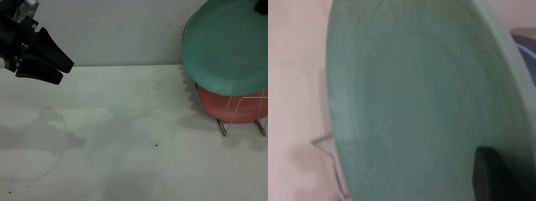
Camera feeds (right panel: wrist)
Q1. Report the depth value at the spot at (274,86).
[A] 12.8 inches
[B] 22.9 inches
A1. [A]

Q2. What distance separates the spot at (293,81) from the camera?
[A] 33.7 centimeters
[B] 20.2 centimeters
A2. [A]

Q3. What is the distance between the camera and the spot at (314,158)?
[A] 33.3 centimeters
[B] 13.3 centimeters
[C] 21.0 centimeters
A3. [A]

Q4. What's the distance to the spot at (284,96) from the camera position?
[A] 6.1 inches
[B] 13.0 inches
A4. [B]

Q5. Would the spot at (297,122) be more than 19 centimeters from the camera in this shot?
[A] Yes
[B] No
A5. [A]

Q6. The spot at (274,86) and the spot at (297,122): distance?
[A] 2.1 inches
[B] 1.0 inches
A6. [A]

